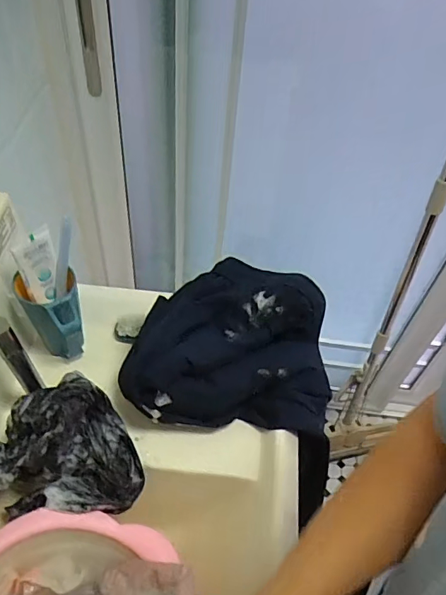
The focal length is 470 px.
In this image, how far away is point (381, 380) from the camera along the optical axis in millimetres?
1471

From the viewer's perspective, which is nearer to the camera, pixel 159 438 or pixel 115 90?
pixel 159 438

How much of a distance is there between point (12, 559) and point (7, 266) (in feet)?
1.123

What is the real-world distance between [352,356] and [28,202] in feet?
3.092

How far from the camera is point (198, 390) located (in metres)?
0.527

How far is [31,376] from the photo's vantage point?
516 mm

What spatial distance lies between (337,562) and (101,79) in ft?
2.860

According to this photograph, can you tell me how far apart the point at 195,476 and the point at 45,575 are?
20.2cm

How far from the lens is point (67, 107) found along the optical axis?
36.31 inches

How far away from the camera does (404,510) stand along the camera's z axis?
0.310 m

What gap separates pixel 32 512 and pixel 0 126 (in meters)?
0.709

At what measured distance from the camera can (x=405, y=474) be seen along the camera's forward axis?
316mm

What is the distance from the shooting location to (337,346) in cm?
137.6

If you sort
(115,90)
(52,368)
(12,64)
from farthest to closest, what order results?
(115,90) > (12,64) > (52,368)

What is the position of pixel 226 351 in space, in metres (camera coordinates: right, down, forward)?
(0.003, 0.066, 0.553)

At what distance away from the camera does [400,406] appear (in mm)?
1577

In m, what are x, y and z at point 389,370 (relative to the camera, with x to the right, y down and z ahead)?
(0.502, 0.231, 1.444)

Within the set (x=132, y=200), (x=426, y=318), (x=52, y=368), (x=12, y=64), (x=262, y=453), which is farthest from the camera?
(x=426, y=318)

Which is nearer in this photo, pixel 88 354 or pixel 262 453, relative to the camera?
pixel 262 453

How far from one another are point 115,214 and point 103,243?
0.252ft

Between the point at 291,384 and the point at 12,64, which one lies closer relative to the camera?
the point at 291,384

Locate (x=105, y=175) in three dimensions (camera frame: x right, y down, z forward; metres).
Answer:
(-0.248, -0.244, 1.050)

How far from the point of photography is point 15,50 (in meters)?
0.825
